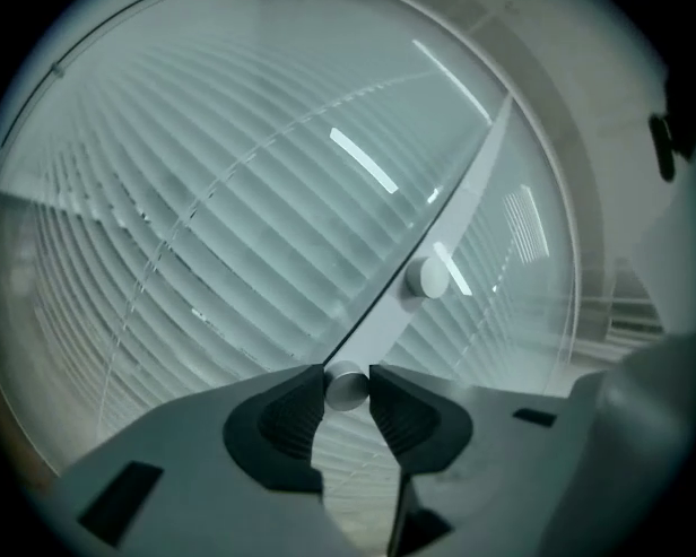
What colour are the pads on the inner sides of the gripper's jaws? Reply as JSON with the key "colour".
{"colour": "black"}
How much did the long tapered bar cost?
I can't tell the bar's price from the photo.
Camera distance of the small round metal knob at <347, 389>? [cm]
9.6 centimeters
I need the actual distance from the small round metal knob at <347, 389> to the spot at <462, 205>, not the on-screen one. [cm]
18.5 centimeters
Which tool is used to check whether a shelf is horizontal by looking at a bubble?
A spirit level
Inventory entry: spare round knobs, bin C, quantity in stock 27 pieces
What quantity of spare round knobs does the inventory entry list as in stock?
27 pieces
Find which of the spot at pixel <423, 351> and the spot at pixel <492, 292> lies farther from the camera.
the spot at pixel <492, 292>
Could you estimate how far the spot at <462, 205> is from the camera? [cm]
14.1 centimeters
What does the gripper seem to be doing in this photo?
It seems to be gripping a small round knob at the end of a long tapered bar.
